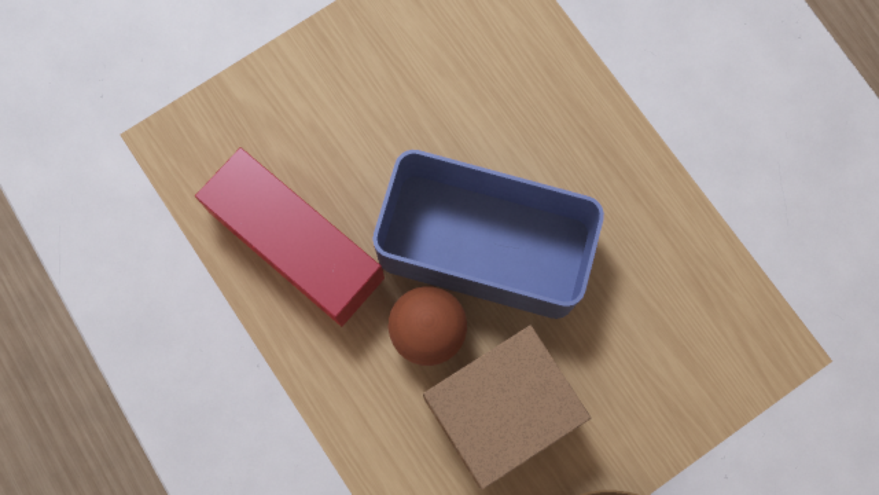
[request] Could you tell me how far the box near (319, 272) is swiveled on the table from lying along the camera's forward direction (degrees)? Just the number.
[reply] 51
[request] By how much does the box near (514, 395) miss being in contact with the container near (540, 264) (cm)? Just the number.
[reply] 2
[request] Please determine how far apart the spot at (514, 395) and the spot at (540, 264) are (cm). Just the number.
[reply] 12
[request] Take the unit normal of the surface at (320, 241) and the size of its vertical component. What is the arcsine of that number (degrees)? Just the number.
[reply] 90
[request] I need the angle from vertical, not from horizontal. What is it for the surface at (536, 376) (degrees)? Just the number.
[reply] 90
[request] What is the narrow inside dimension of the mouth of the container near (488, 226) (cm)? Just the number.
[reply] 8
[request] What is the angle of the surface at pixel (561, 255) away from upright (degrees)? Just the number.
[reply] 90
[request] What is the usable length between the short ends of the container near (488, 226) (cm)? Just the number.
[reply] 15
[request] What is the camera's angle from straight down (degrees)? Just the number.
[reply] 12
